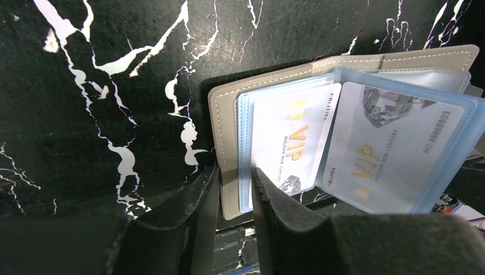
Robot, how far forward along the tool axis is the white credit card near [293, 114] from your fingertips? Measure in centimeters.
1.6 centimeters.
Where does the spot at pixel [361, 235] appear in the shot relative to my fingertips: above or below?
Below.
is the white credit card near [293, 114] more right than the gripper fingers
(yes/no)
Yes.
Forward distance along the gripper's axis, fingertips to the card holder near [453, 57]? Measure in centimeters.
4.9 centimeters.
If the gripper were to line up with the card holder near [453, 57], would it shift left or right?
Right.
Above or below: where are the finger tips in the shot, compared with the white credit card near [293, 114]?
Below.
